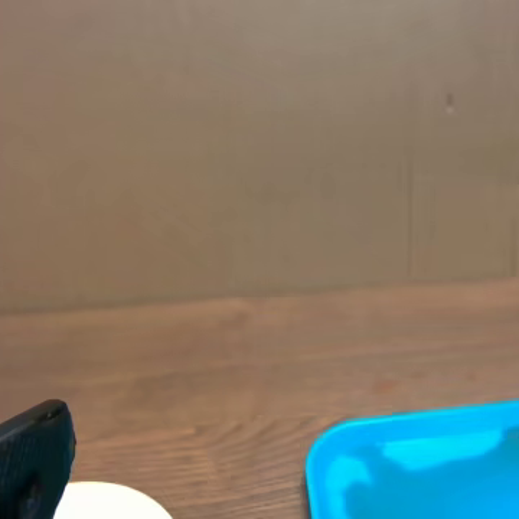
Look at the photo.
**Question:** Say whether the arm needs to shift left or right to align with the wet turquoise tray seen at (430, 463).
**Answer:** right

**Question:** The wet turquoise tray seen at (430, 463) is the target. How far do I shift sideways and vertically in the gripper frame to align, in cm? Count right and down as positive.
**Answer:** 9.5, 21.6

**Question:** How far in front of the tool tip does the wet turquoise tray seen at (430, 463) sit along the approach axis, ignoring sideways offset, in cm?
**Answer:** 17.5

